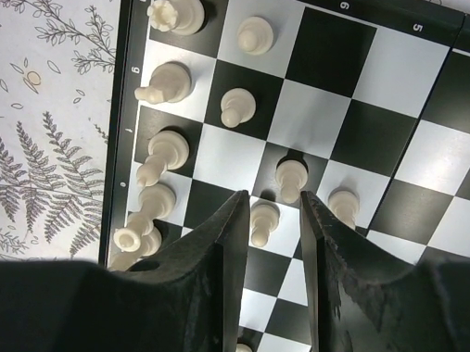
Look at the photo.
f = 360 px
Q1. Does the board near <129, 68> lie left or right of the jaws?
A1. left

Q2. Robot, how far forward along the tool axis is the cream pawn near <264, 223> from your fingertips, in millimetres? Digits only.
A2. 10

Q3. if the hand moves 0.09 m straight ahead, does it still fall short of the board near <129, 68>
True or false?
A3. False

